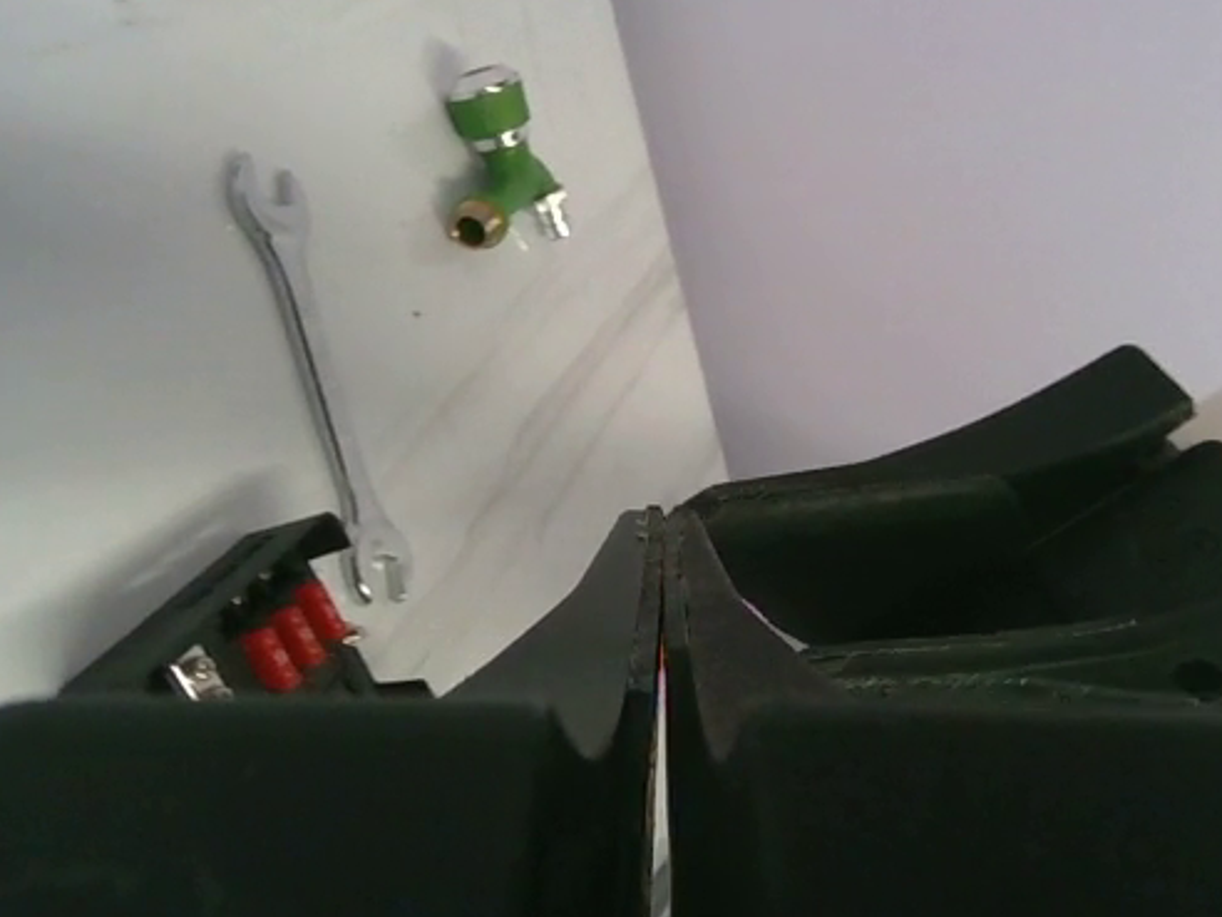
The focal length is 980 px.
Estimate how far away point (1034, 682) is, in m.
0.16
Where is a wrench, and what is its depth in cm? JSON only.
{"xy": [378, 562], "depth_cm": 36.9}
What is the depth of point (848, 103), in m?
0.77
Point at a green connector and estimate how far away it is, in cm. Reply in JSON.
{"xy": [490, 108], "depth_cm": 48.6}
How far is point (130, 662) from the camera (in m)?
0.25
